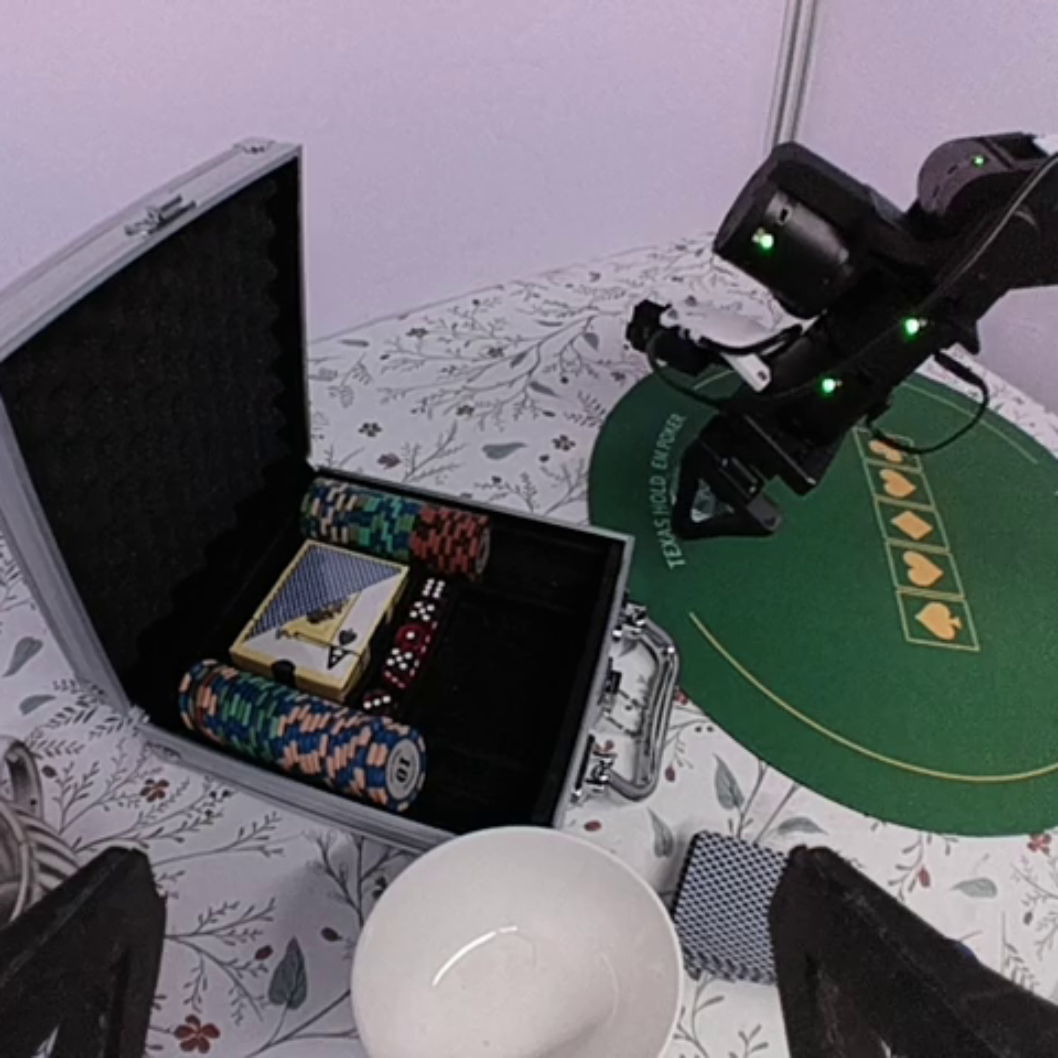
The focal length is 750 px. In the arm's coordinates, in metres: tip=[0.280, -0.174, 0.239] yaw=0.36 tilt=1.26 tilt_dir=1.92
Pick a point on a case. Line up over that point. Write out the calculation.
Case: at (126, 386)
Spot straight below the gripper: below the image
Error right in the image: about -0.131 m
Error up in the image: about 0.200 m
Image right, in the arm's axes = (cos(yaw), sin(yaw)) = (cos(0.36), sin(0.36)) = (0.936, 0.352)
Image up, in the arm's axes = (-sin(yaw), cos(yaw)) = (-0.352, 0.936)
Move = error right * image right + error up * image up = -0.131 * (0.936, 0.352) + 0.200 * (-0.352, 0.936) = (-0.193, 0.141) m
Goal = tip + move = (0.280, -0.174) + (-0.193, 0.141) = (0.087, -0.033) m
Length of the move = sqrt((-0.193)^2 + 0.141^2) = 0.239 m
Already lined up (within 0.02 m)? 0.239 >= 0.02, so no
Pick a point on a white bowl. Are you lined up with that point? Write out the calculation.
White bowl: at (519, 942)
Spot straight below the gripper: below the image
Error right in the image: about 0.027 m
Error up in the image: about 0.049 m
Image right, in the arm's axes = (cos(yaw), sin(yaw)) = (cos(0.36), sin(0.36)) = (0.936, 0.352)
Image up, in the arm's axes = (-sin(yaw), cos(yaw)) = (-0.352, 0.936)
Move = error right * image right + error up * image up = 0.027 * (0.936, 0.352) + 0.049 * (-0.352, 0.936) = (0.008, 0.055) m
Goal = tip + move = (0.280, -0.174) + (0.008, 0.055) = (0.288, -0.119) m
Length of the move = sqrt(0.008^2 + 0.055^2) = 0.056 m
Lined up (within 0.02 m)? 0.056 >= 0.02, so no
